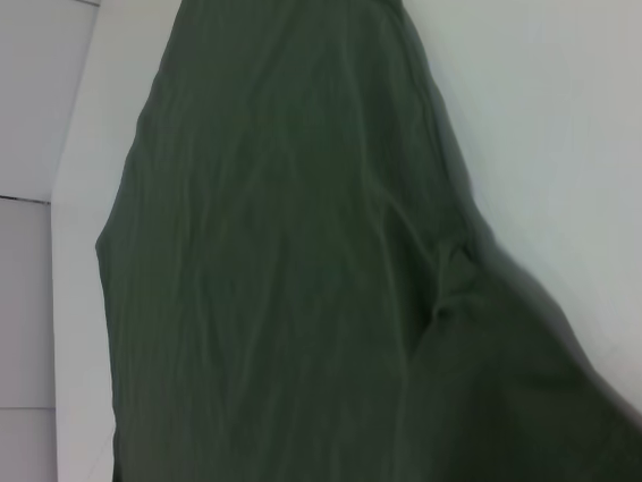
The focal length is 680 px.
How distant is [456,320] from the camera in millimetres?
242

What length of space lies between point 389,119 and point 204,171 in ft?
0.81

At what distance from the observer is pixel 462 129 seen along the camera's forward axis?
25.8 cm

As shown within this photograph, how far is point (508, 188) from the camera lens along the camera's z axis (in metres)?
0.23

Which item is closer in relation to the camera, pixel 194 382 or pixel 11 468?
pixel 194 382

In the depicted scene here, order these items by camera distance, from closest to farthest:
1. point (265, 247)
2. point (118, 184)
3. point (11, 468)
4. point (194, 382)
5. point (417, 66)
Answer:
1. point (417, 66)
2. point (265, 247)
3. point (194, 382)
4. point (118, 184)
5. point (11, 468)

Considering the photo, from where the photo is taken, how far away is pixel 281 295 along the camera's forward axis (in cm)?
37.4

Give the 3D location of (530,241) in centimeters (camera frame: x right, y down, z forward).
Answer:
(6.7, 0.0, 22.2)

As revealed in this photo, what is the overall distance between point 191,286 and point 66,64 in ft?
2.11

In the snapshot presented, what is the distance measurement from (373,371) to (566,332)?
3.89 inches

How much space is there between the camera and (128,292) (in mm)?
674

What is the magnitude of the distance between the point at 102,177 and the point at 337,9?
22.68 inches

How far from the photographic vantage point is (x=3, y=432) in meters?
0.94

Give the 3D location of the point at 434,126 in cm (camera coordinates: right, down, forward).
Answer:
(4.5, -4.5, 27.0)

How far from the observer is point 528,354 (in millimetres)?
214

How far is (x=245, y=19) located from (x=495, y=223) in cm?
29.2

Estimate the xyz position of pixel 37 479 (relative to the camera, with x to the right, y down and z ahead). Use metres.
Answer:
(-0.377, 0.318, 0.917)

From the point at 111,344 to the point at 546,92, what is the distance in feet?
1.94

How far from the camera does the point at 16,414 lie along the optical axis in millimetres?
958

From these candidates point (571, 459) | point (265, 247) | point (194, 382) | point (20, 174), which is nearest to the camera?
point (571, 459)

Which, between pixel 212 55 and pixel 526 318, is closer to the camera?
pixel 526 318

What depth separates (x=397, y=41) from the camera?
29.8cm

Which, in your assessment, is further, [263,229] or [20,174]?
[20,174]
